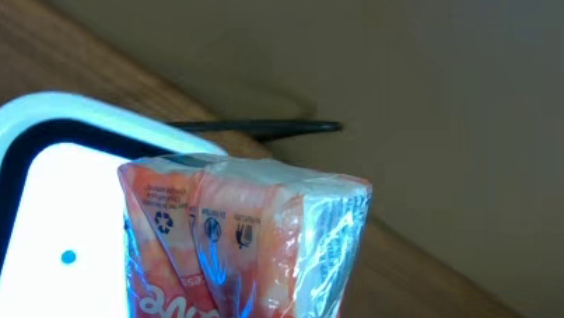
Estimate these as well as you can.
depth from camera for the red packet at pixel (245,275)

8.3 centimeters.

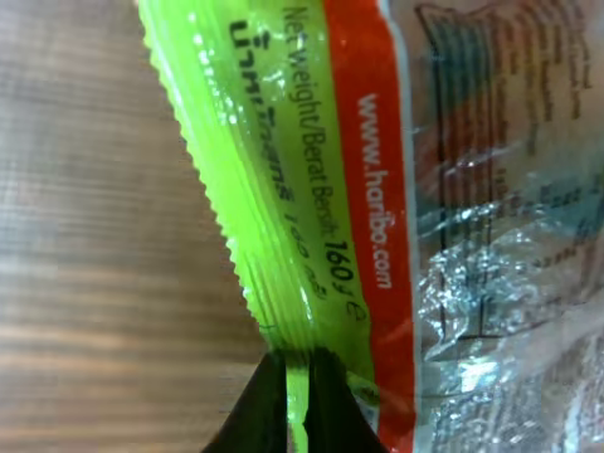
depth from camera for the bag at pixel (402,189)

6.9 centimeters.

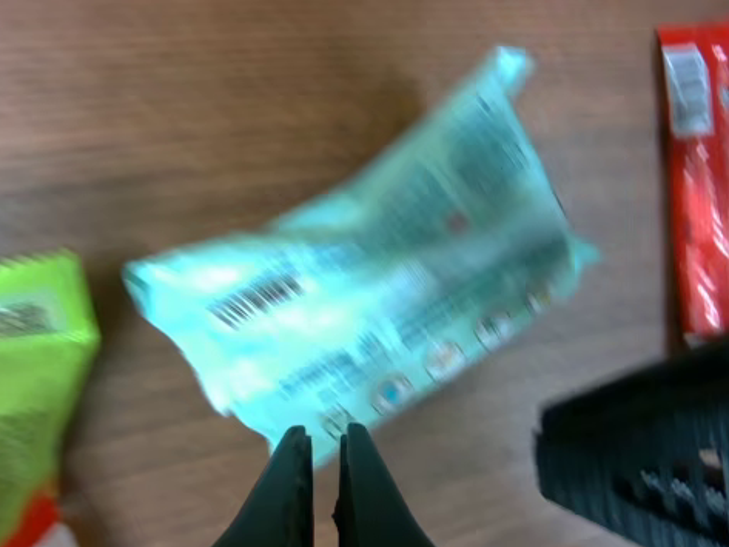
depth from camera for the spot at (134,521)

15.2 centimeters.

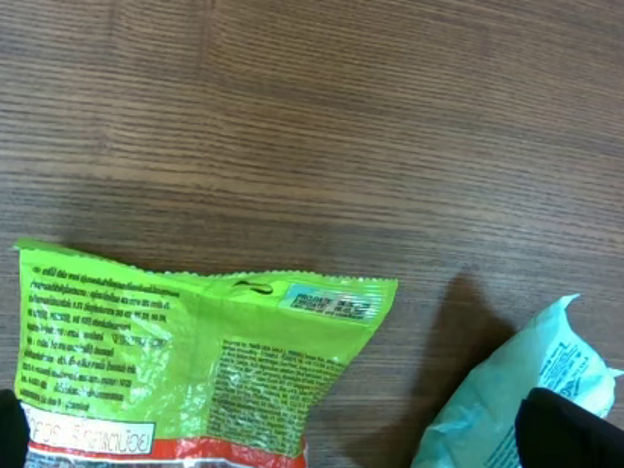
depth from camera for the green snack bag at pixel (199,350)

17.8 centimeters.

